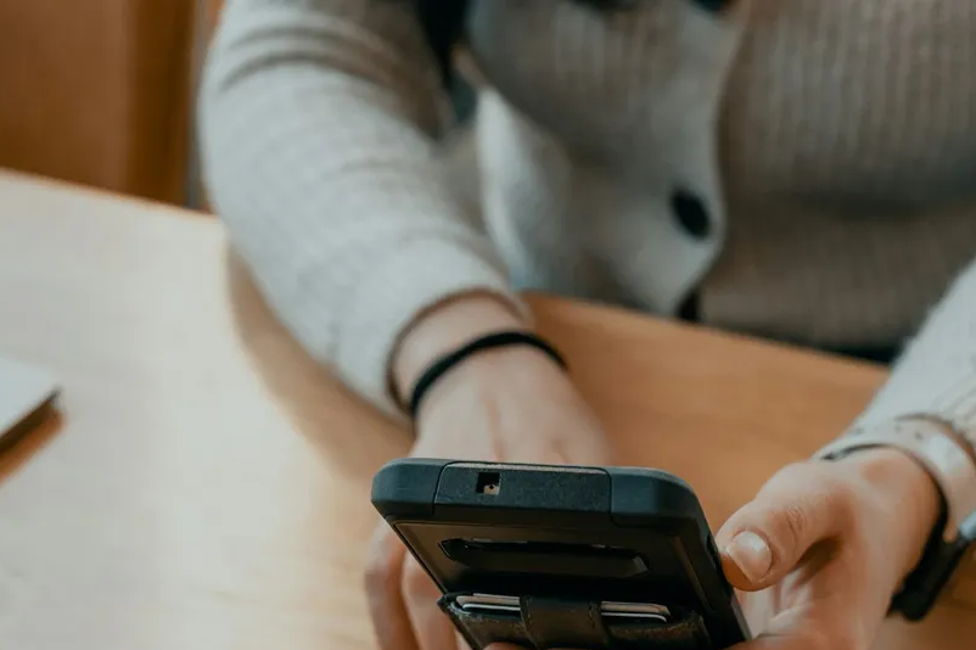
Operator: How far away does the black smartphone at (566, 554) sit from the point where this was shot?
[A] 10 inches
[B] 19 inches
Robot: B
